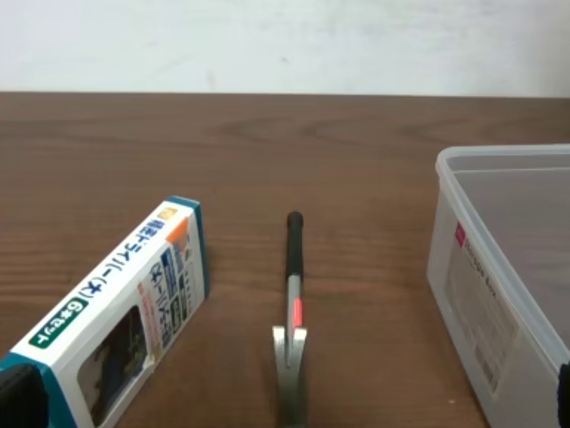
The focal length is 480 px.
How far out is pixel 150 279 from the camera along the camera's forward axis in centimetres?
25.4

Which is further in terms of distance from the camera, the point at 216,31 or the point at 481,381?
the point at 216,31

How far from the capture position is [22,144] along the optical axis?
0.50m

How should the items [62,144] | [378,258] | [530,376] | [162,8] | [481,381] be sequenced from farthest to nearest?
[162,8] > [62,144] > [378,258] > [481,381] > [530,376]

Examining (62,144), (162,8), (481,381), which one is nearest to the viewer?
(481,381)

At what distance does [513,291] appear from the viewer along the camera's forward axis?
0.680 feet

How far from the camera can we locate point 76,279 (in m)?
0.35

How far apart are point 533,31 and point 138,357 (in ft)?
1.85

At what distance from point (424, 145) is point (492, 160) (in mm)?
216

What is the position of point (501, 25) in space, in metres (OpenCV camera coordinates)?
(0.258, -0.224, 0.553)

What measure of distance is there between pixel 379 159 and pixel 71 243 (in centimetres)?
29.1

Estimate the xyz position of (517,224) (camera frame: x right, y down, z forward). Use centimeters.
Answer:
(16.5, 0.7, 33.0)

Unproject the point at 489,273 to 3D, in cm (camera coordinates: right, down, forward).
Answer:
(9.8, 2.8, 22.3)

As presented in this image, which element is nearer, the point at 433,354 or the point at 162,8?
the point at 433,354

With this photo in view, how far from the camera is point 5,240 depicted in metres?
0.38

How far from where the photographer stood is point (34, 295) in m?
0.34

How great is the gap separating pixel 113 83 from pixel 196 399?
1.476 ft

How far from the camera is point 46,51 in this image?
57.8 cm

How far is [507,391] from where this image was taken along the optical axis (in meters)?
0.23

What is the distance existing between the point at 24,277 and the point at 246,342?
16.8 cm

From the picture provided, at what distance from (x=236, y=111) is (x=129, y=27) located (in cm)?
15.3

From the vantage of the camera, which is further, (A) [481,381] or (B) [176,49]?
(B) [176,49]

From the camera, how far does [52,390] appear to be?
0.09m
